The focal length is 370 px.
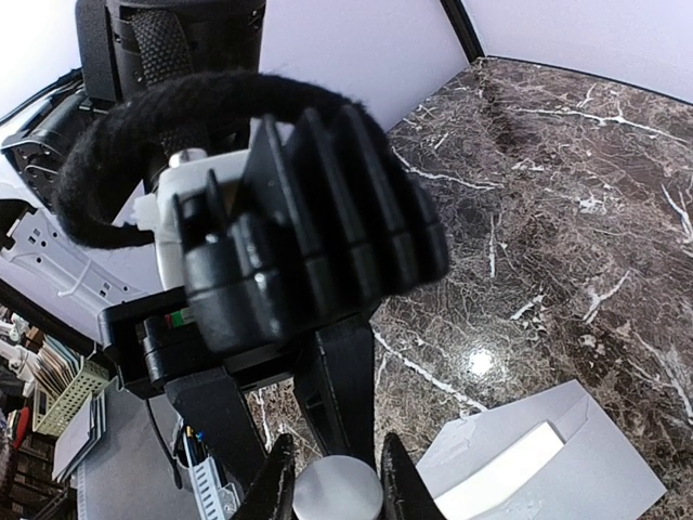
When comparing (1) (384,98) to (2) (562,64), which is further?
(1) (384,98)

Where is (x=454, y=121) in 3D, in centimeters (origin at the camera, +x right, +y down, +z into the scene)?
(19.2, -22.6, 55.6)

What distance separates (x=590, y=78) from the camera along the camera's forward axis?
0.437 m

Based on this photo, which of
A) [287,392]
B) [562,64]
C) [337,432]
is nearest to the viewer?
[337,432]

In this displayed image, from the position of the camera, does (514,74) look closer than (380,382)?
No

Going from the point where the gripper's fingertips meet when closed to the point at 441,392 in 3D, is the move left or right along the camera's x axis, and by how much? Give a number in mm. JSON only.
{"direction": "right", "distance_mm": 98}

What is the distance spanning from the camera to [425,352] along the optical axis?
1.176 feet

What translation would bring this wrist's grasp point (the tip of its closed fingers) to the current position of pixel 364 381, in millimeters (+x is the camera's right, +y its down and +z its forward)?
(9, -13, 22)

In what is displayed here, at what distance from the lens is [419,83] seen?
66.6 cm

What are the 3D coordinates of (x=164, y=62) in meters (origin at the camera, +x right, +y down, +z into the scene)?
(-0.054, -0.063, 0.097)

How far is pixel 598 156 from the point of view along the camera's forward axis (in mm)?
364

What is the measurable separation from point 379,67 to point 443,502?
0.664 m

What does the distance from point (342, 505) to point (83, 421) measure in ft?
2.567

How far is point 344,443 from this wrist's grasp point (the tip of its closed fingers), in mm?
19

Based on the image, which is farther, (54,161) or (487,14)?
(487,14)

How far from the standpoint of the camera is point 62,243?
13.34 inches

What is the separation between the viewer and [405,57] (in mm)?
628

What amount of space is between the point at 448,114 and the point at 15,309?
86.2cm

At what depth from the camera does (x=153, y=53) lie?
0.309ft

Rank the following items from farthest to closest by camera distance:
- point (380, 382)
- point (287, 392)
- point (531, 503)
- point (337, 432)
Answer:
point (287, 392) > point (380, 382) > point (531, 503) > point (337, 432)

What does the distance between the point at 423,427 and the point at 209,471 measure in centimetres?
28.4

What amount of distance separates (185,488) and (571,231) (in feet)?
1.851

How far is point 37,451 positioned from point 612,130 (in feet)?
10.951

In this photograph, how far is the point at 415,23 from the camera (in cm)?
60.3

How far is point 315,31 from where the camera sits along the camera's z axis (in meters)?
0.543

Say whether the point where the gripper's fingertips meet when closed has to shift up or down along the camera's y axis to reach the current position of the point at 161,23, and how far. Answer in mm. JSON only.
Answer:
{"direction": "up", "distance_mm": 123}

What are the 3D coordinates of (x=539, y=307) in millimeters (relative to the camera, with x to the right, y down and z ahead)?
(194, 44, 316)
